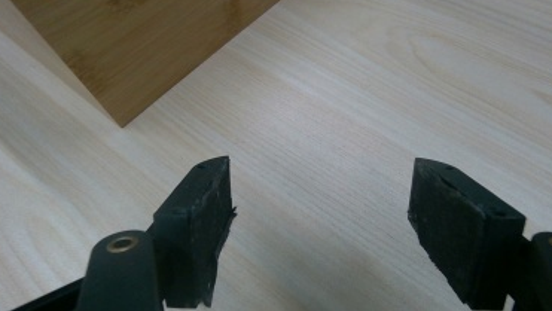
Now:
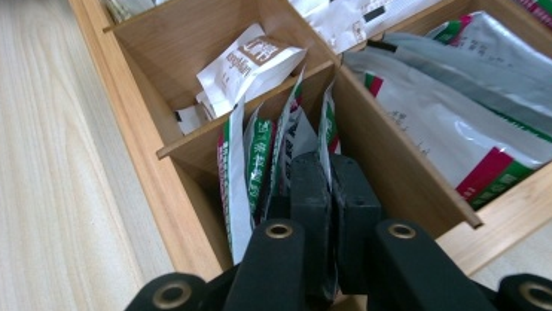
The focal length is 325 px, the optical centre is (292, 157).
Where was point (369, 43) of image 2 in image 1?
out of view
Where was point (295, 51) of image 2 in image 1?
out of view
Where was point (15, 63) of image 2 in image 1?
out of view
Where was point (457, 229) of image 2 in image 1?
out of view
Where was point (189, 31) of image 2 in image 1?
out of view
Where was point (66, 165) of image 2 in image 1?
out of view
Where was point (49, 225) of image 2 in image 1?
out of view
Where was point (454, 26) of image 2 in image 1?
out of view
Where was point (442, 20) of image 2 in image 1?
out of view
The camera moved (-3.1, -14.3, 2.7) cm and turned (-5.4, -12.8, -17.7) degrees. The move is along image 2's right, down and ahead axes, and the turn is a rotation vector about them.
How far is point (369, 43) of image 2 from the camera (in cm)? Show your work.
Match in image 1: out of view, so can't triangulate
Depth by eye ~ 11.0 cm
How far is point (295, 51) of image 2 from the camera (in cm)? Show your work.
Match in image 1: out of view, so can't triangulate
Depth by eye ~ 13.3 cm
